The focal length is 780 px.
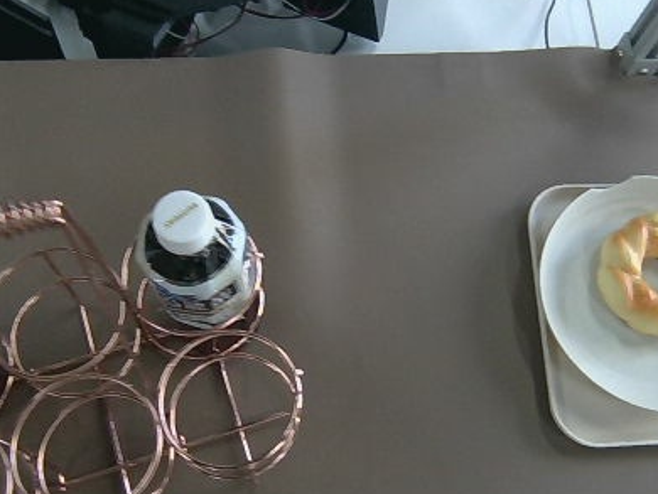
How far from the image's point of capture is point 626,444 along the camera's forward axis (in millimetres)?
560

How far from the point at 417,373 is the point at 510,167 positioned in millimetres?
208

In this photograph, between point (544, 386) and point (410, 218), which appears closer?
point (544, 386)

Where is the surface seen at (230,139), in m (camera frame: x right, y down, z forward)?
(-0.084, -0.091, 0.678)

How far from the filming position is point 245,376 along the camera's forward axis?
0.576 metres

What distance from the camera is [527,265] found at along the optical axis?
639mm

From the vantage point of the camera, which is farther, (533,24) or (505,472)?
(533,24)

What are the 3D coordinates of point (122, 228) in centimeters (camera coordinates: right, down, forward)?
(-16.3, -1.4, 62.8)

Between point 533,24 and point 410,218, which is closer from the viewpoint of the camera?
point 410,218

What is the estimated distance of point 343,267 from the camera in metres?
0.630

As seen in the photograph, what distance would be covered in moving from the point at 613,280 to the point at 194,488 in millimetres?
350

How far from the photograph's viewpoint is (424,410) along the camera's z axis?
57.7cm

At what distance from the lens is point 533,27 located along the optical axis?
911mm

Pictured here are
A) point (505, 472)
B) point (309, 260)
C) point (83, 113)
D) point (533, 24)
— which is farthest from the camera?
point (533, 24)

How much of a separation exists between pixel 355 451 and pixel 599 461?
0.182 metres

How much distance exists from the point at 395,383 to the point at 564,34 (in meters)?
0.518

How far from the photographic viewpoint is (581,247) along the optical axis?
63.3 cm

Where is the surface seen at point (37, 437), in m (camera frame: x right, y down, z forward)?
(-0.204, 0.134, 0.547)

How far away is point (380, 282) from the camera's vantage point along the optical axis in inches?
24.59

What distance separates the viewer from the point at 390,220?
0.652m

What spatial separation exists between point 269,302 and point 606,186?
30.6 centimetres

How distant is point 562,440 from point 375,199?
0.245 meters

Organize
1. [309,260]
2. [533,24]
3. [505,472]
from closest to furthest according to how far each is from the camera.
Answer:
[505,472], [309,260], [533,24]
